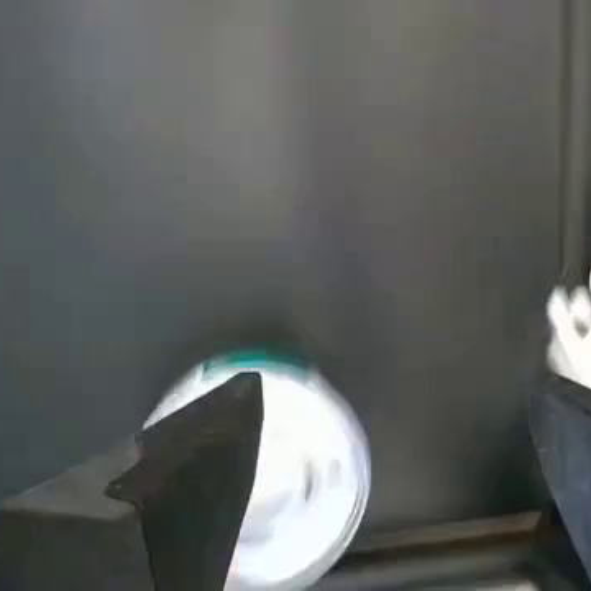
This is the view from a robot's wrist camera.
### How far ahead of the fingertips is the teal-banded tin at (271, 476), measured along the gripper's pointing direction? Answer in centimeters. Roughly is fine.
5 cm

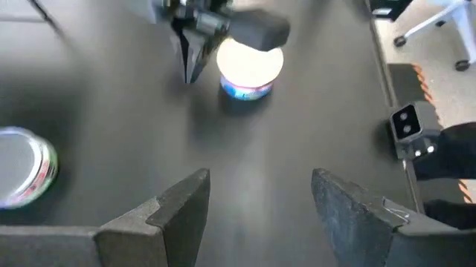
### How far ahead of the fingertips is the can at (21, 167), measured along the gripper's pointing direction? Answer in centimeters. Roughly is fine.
14 cm

